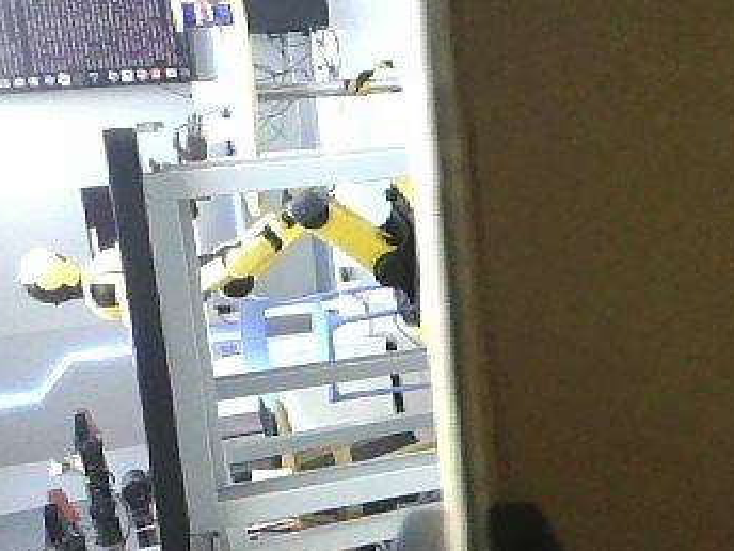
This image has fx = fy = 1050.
proximity winner pixel (x=357, y=238) vs pixel (x=75, y=82)	pixel (x=357, y=238)
closer to viewer pixel (x=65, y=169) vs pixel (x=190, y=9)	pixel (x=190, y=9)
pixel (x=359, y=197) camera range	3.89 m
pixel (x=28, y=513) range from camera	5.21 m
pixel (x=357, y=238) to pixel (x=28, y=513) straight line	2.49 m
depth at pixel (x=9, y=513)	5.24 m
